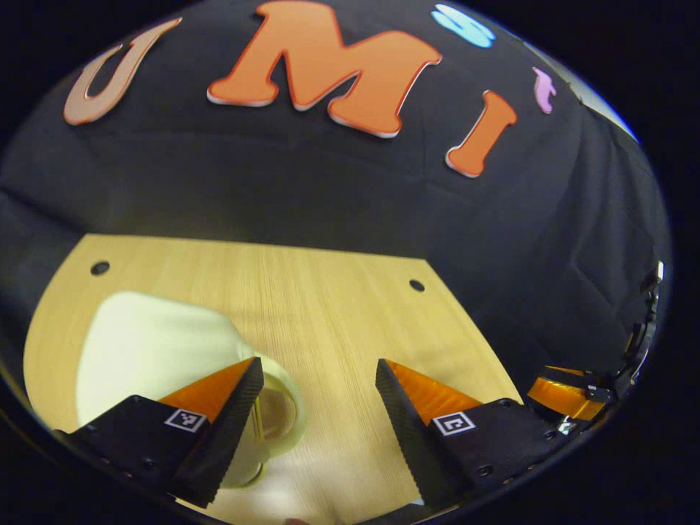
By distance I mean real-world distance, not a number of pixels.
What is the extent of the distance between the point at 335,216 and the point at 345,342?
0.317m

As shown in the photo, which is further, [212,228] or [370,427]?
[212,228]

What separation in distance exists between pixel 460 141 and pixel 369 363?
549mm

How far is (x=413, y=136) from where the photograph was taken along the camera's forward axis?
1.326 ft

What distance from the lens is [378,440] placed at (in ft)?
0.691

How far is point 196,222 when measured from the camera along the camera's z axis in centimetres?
42.4

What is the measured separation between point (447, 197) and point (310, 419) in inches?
24.00

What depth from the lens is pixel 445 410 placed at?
77 mm

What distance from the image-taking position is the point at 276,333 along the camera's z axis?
358mm

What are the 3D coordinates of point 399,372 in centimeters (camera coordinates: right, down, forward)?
(3.1, 7.3, 12.2)

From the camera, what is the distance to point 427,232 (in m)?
0.631

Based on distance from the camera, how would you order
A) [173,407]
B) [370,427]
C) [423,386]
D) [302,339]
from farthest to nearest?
1. [302,339]
2. [370,427]
3. [423,386]
4. [173,407]

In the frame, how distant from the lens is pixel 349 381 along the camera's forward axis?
0.964 ft

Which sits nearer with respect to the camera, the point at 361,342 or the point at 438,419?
the point at 438,419

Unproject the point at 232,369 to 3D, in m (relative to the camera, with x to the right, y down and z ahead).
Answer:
(-0.066, 0.071, 0.110)

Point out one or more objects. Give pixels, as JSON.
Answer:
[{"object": "pale suitcase", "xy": [155, 343]}]

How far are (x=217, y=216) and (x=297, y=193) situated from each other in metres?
0.182

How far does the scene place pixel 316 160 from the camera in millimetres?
406
